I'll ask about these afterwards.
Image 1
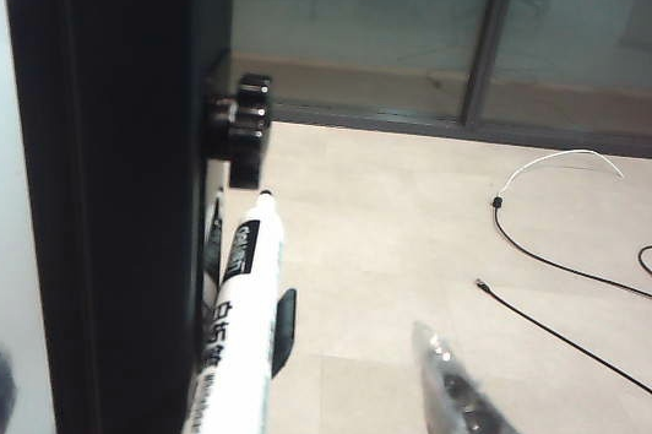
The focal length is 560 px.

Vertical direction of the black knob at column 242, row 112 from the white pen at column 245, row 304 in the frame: up
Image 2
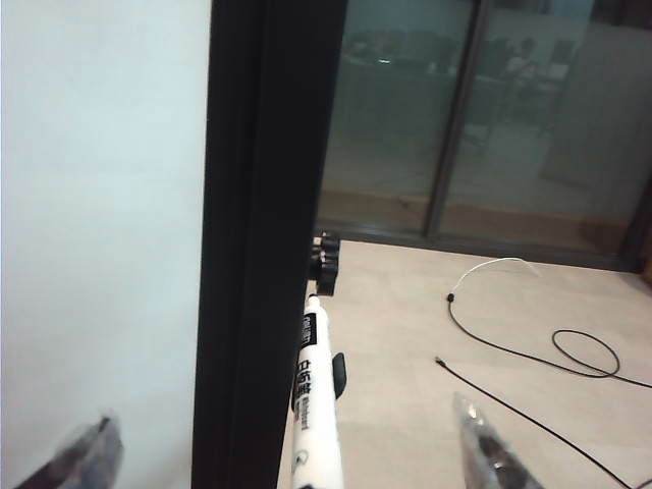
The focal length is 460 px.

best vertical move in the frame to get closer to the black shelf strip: up
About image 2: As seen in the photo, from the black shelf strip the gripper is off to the right.
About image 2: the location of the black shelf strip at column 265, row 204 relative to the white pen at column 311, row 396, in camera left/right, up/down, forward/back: 12 mm left, 64 mm up and 26 mm back
